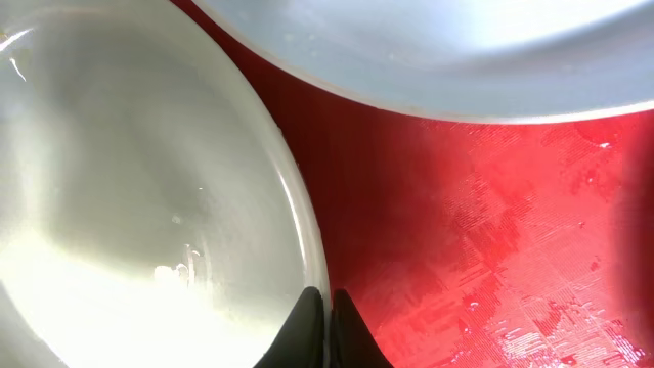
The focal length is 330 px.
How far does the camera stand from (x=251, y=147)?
3.87 inches

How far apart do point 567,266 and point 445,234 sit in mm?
30

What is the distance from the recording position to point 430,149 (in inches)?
3.44

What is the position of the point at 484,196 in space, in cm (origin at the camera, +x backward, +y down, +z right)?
(-8.6, 0.3, 4.1)

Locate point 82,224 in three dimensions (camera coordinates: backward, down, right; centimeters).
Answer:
(-12.5, 1.5, -9.4)

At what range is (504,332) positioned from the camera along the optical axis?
0.092 m

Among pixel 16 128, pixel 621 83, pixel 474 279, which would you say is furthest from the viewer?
pixel 16 128

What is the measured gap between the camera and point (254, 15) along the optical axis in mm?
87

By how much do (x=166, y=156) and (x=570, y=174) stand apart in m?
0.115

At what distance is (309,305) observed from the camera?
8.0 cm

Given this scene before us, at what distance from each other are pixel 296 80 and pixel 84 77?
0.244ft

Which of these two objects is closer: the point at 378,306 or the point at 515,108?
the point at 515,108

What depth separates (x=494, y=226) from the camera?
8.7 centimetres

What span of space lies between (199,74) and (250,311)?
78mm

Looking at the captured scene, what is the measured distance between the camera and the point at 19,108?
4.72 inches

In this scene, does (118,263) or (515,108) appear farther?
(118,263)

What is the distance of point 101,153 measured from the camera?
0.115 meters

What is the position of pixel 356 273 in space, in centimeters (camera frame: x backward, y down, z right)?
(-10.0, 2.7, 0.9)

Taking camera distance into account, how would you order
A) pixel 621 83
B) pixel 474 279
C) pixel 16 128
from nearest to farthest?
pixel 621 83 < pixel 474 279 < pixel 16 128

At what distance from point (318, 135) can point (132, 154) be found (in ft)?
0.216

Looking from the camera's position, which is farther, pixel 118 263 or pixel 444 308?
pixel 118 263

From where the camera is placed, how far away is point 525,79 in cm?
7.5
